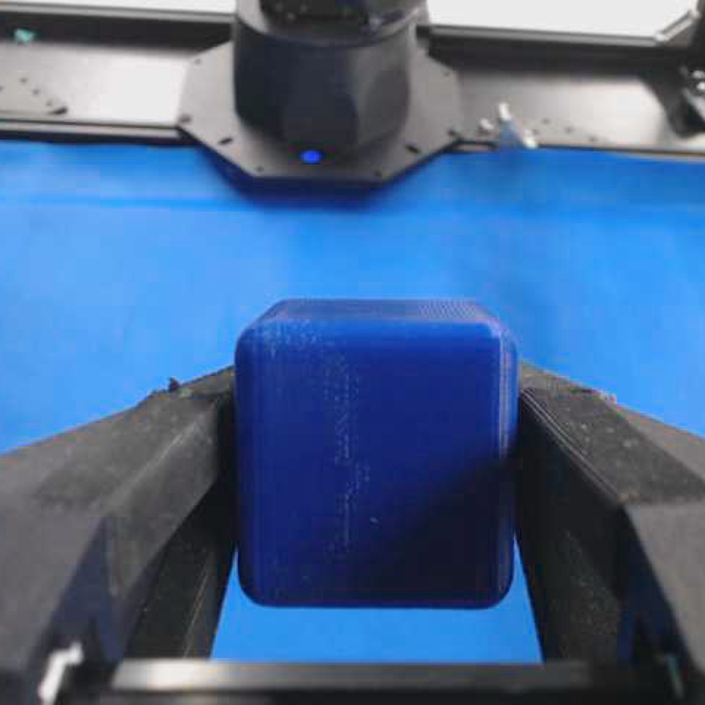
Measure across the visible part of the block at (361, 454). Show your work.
Real size ≈ 3.8 cm
Edges: (235, 454), (511, 454)
Size in the image = 511 - 235 = 276 px
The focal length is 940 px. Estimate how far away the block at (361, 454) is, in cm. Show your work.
Depth = focal length × real size / size in the image = 940 × 3.8 / 276 = 12.9 cm
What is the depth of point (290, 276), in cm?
58.3
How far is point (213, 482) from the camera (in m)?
0.129
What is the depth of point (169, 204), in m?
0.623
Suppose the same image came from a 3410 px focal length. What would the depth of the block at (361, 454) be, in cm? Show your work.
Depth = focal length × real size / size in the image = 3410 × 3.8 / 276 = 46.9 cm
